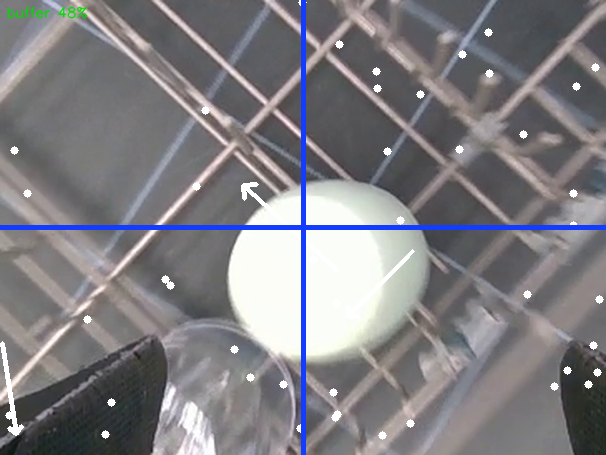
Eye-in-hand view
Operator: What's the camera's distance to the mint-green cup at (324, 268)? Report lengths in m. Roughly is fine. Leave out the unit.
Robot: 0.22
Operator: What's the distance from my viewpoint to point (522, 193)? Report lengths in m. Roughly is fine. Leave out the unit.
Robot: 0.35
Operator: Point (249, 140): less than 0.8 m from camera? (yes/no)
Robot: yes
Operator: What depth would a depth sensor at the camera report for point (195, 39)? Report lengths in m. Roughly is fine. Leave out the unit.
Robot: 0.38
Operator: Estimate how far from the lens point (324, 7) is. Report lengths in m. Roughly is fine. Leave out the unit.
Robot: 0.37
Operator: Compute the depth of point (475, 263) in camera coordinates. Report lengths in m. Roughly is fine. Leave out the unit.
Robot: 0.36
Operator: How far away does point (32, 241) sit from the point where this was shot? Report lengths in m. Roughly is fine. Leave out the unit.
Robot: 0.38
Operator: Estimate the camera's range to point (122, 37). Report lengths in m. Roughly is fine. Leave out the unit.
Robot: 0.39
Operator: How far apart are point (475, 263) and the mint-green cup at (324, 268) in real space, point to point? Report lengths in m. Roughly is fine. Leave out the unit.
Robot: 0.17
